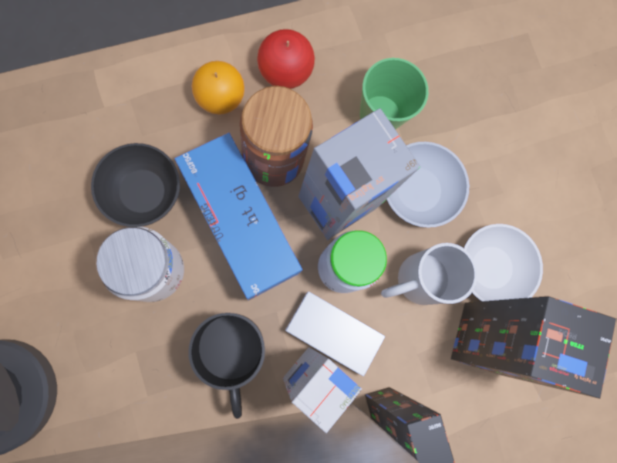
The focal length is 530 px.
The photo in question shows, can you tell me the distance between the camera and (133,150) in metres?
0.652

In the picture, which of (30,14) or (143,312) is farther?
(30,14)

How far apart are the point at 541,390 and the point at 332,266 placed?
337mm

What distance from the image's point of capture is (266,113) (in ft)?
1.820

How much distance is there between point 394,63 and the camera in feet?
2.128

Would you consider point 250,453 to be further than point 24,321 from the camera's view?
No

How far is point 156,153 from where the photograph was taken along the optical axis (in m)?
0.652

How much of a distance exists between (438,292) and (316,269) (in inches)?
6.32

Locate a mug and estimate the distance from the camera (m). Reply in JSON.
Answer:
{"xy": [439, 276], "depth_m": 0.685}

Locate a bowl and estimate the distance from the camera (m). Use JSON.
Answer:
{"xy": [432, 187], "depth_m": 0.704}

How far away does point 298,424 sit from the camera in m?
0.575

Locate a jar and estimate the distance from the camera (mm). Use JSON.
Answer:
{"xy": [139, 265], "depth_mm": 547}

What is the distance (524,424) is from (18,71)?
0.790 meters

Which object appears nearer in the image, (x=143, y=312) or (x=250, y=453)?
(x=250, y=453)

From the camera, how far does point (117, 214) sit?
2.121ft

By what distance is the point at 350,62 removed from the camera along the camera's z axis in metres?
0.726

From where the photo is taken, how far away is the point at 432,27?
29.39 inches

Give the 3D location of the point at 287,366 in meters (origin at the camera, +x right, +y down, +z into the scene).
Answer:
(-0.026, 0.167, 0.653)

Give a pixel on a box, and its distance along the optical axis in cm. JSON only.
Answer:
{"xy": [238, 216], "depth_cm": 60.7}

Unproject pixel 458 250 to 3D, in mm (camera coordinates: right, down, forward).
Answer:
(174, 22, 610)

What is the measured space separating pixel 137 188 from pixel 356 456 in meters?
0.424
